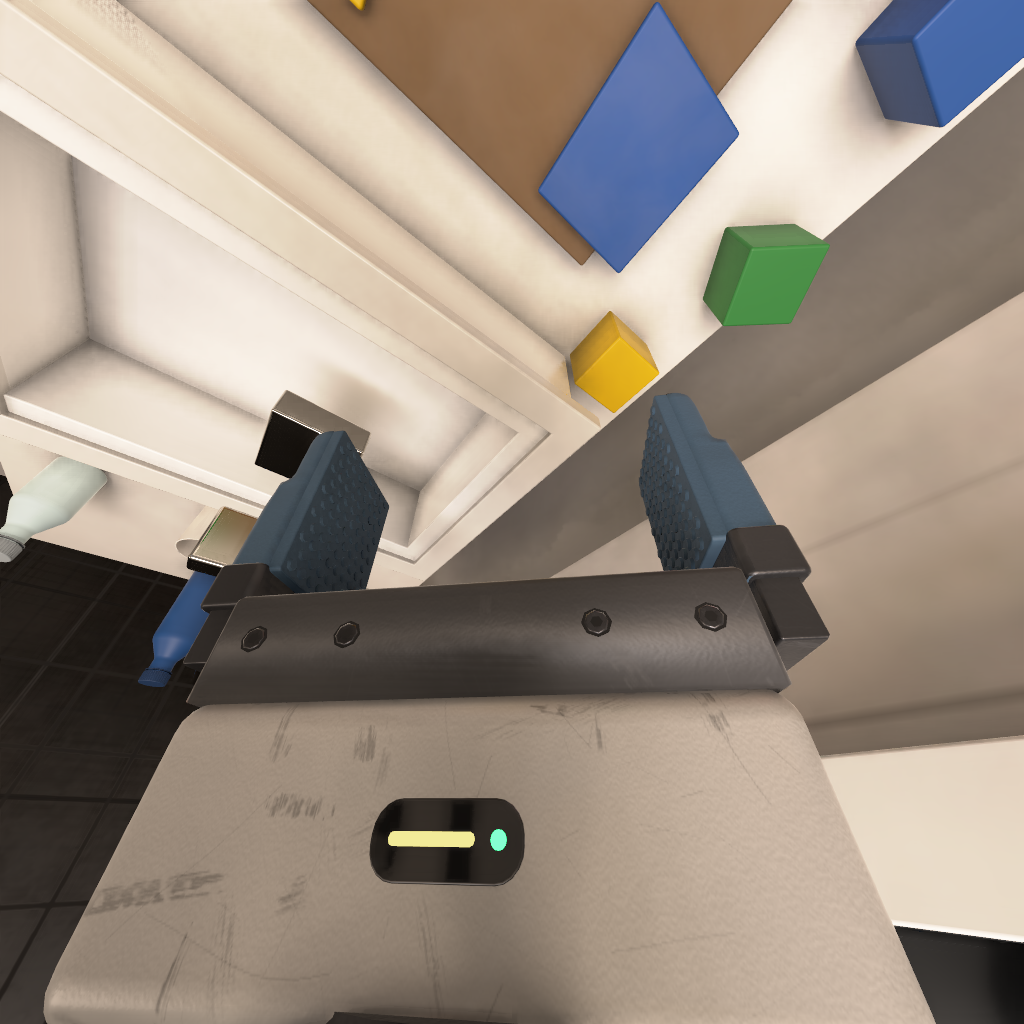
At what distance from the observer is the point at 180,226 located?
0.967ft

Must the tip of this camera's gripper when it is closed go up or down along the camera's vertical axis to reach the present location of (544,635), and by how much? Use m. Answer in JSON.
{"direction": "down", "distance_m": 0.038}

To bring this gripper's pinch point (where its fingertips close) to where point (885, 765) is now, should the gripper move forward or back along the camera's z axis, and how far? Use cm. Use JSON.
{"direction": "forward", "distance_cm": 4.6}

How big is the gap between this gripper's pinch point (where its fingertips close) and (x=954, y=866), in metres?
0.24

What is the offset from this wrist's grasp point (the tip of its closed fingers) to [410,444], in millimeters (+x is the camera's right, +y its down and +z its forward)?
(-119, -63, 329)

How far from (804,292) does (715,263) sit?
7.3 centimetres

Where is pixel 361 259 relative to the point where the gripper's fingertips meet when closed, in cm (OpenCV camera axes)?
(-8.5, -13.0, 9.3)

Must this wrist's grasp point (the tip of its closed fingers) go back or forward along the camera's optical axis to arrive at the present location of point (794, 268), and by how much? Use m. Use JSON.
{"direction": "forward", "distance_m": 0.147}

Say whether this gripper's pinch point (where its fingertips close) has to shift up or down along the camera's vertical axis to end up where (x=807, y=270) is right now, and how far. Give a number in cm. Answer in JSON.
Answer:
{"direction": "up", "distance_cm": 15.9}

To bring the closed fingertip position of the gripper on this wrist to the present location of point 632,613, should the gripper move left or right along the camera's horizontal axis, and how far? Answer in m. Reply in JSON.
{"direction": "right", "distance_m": 0.023}

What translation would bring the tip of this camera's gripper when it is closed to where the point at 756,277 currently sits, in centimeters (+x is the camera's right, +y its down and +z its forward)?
(18.5, -15.6, 15.2)

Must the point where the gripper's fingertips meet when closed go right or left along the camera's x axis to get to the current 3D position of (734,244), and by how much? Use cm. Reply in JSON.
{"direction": "right", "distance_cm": 17.3}

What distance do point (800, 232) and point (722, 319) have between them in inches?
2.91

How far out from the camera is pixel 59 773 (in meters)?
1.00

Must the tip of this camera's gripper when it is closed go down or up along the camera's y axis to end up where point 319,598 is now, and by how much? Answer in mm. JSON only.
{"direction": "down", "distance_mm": 35}

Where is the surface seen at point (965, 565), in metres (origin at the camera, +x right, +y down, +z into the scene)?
(0.289, 0.034, 0.241)

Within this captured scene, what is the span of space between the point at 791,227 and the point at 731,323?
79 millimetres

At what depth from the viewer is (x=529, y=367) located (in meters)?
0.29

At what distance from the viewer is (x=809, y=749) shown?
0.05 metres

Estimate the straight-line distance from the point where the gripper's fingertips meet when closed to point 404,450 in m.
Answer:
0.36
